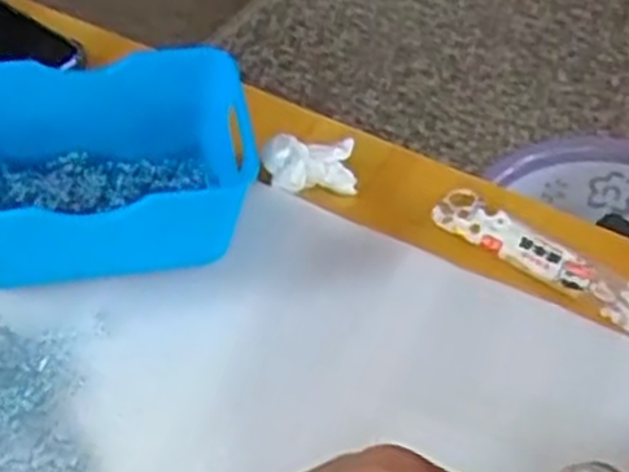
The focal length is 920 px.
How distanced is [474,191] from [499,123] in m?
0.80

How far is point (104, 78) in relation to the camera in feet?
1.54

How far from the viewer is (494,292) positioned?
0.48 meters

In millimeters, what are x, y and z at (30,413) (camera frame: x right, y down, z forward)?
(-123, 77, 402)

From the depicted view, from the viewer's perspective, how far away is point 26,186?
0.47 metres

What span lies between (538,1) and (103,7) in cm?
71.0

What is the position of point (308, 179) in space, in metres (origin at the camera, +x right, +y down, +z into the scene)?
(-0.004, -0.032, 0.523)

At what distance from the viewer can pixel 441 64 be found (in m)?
1.36

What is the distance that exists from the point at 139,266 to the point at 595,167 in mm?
522

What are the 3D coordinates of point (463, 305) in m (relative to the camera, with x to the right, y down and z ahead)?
(0.076, 0.035, 0.471)

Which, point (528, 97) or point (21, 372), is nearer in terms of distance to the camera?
point (21, 372)

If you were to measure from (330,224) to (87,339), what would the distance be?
0.14 meters

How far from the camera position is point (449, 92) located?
4.372 feet

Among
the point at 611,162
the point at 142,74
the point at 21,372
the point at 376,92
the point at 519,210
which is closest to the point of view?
the point at 21,372

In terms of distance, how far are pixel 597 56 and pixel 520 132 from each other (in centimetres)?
22.0

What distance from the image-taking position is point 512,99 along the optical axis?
133.4 cm

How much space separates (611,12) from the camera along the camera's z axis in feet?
4.75

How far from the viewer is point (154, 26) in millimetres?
1545

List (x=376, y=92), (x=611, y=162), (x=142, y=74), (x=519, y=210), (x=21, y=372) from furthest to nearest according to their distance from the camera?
(x=376, y=92) → (x=611, y=162) → (x=519, y=210) → (x=142, y=74) → (x=21, y=372)

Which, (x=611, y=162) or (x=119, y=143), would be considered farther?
(x=611, y=162)

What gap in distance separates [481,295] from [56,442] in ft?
0.72

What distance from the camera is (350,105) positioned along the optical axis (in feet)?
4.34

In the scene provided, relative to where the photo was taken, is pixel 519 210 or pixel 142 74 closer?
pixel 142 74
